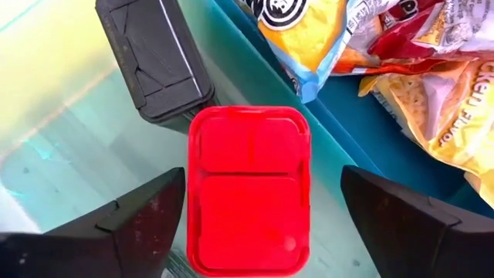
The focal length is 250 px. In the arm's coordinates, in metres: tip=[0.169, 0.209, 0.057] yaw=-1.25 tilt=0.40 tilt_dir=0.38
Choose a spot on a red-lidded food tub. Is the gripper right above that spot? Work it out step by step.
Red-lidded food tub: pixel (248, 189)
Going straight down, the gripper lands at: (270, 180)
Gap right in the picture ≈ -0.009 m
Gap up in the picture ≈ -0.001 m
Picture right, in the arm's axes = (cos(yaw), sin(yaw)) = (cos(-1.25), sin(-1.25)) = (0.315, -0.949)
Picture up, in the arm's axes = (-sin(yaw), cos(yaw)) = (0.949, 0.315)
Move = gap right · picture right + gap up · picture up = -0.009 · (0.315, -0.949) + (-0.001) · (0.949, 0.315) = (-0.004, 0.008) m
New position = tip + move = (0.169, 0.209) + (-0.004, 0.008) = (0.165, 0.217) m
Length of the move = √((-0.004)² + 0.008²) = 0.009 m
Lined up (within 0.02 m)? 0.009 < 0.02, so yes
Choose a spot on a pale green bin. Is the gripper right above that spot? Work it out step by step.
Pale green bin: pixel (69, 154)
Going straight down, the gripper lands at: (270, 180)
Gap right in the picture ≈ -0.140 m
Gap up in the picture ≈ 0.009 m
Picture right, in the arm's axes = (cos(yaw), sin(yaw)) = (cos(-1.25), sin(-1.25)) = (0.315, -0.949)
Picture up, in the arm's axes = (-sin(yaw), cos(yaw)) = (0.949, 0.315)
Move = gap right · picture right + gap up · picture up = -0.140 · (0.315, -0.949) + 0.009 · (0.949, 0.315) = (-0.036, 0.136) m
New position = tip + move = (0.169, 0.209) + (-0.036, 0.136) = (0.133, 0.345) m
Length of the move = √((-0.036)² + 0.136²) = 0.141 m
Lined up (within 0.02 m)? 0.141 ≥ 0.02, so no
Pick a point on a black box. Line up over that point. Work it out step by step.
Black box: pixel (154, 62)
Going straight down, the gripper lands at: (270, 180)
Gap right in the picture ≈ -0.046 m
Gap up in the picture ≈ 0.048 m
Picture right, in the arm's axes = (cos(yaw), sin(yaw)) = (cos(-1.25), sin(-1.25)) = (0.315, -0.949)
Picture up, in the arm's axes = (-sin(yaw), cos(yaw)) = (0.949, 0.315)
Move = gap right · picture right + gap up · picture up = -0.046 · (0.315, -0.949) + 0.048 · (0.949, 0.315) = (0.031, 0.059) m
New position = tip + move = (0.169, 0.209) + (0.031, 0.059) = (0.200, 0.268) m
Length of the move = √(0.031² + 0.059²) = 0.067 m
Lined up to begin with (within 0.02 m)? 0.067 ≥ 0.02, so no
